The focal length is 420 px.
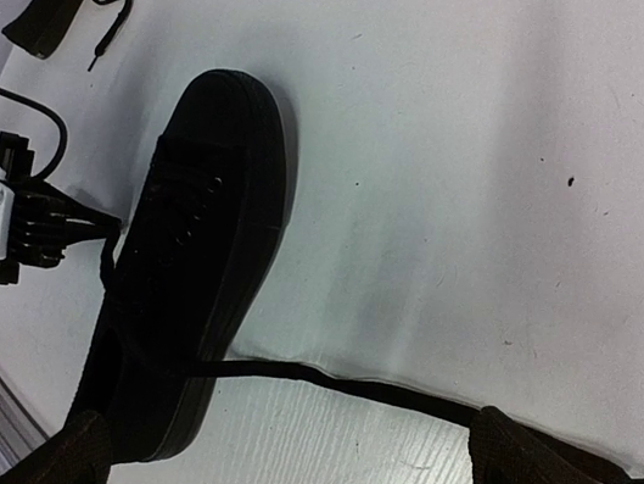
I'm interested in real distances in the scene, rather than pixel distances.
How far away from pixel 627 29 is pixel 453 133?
0.418ft

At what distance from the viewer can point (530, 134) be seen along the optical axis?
192 mm

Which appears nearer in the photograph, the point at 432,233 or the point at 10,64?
the point at 432,233

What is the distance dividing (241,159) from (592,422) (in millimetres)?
219

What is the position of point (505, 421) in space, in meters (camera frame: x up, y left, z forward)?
(-0.040, -0.042, 0.082)

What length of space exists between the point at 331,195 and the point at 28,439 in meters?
0.359

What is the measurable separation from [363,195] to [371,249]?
0.097 ft

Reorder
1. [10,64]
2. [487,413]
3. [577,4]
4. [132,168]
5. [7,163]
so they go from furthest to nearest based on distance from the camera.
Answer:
[10,64]
[132,168]
[7,163]
[577,4]
[487,413]

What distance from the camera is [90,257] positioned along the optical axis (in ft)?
1.003

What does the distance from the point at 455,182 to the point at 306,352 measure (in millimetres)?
118

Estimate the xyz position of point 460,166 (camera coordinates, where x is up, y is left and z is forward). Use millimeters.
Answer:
(38, -71, 204)

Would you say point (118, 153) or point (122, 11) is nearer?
point (118, 153)

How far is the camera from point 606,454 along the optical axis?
0.493 feet

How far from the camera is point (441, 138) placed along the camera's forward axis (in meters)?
0.211

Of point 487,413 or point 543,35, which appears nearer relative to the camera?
point 487,413

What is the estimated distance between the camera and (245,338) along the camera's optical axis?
0.773ft

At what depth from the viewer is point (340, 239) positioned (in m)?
0.223

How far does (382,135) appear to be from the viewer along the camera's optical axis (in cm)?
22.4

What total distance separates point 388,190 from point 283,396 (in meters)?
0.125

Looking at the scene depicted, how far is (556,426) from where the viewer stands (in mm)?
164

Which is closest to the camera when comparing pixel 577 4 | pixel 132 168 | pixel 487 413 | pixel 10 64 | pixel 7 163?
pixel 487 413

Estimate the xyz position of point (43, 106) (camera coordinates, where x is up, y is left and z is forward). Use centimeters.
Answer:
(15.6, 32.3, 39.5)

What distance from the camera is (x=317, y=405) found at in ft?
0.697
